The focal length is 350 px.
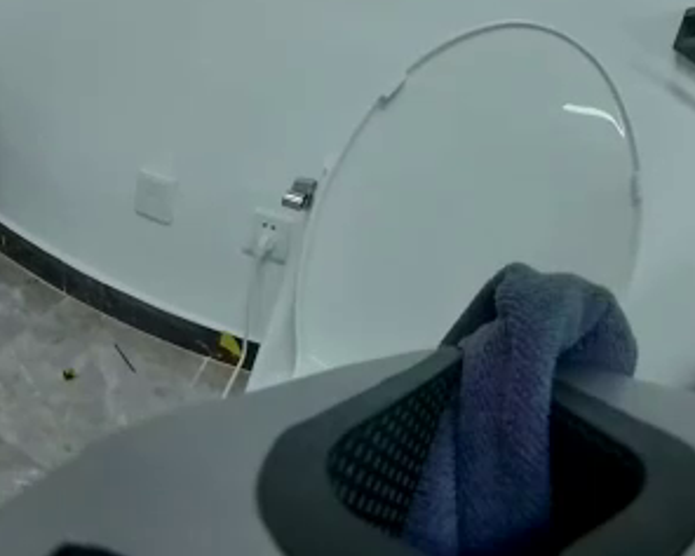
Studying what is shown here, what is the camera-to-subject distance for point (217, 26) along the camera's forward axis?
0.535 metres

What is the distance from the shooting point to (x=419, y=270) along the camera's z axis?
33.8 cm

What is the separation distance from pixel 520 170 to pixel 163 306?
2.640 ft

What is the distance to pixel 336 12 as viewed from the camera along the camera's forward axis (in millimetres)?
494

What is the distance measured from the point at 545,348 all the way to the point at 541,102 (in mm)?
294

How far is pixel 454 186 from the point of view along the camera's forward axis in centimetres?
31.0

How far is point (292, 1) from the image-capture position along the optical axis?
495 mm

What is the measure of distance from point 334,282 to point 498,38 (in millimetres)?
283

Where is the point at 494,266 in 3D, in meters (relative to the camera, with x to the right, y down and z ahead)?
(0.141, -0.007, 0.330)

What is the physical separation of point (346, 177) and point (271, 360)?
19.9 centimetres

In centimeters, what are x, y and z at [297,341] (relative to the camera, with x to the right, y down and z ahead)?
(-4.9, 6.1, 36.2)

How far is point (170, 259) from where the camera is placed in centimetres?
77.1

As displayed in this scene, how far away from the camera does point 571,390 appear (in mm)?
80

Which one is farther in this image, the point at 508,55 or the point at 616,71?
the point at 616,71

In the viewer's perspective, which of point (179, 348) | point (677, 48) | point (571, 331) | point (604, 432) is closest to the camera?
point (604, 432)

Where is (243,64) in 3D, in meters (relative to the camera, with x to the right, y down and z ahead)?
(-0.202, -0.350, 0.561)

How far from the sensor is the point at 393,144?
30.2 cm

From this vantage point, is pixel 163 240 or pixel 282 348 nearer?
pixel 282 348

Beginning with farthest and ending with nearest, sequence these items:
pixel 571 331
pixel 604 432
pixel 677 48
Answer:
pixel 677 48
pixel 571 331
pixel 604 432

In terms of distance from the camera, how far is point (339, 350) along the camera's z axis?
368mm

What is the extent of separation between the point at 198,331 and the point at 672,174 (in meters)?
1.114

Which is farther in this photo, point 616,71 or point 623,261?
point 616,71

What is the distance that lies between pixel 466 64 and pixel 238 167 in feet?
1.602
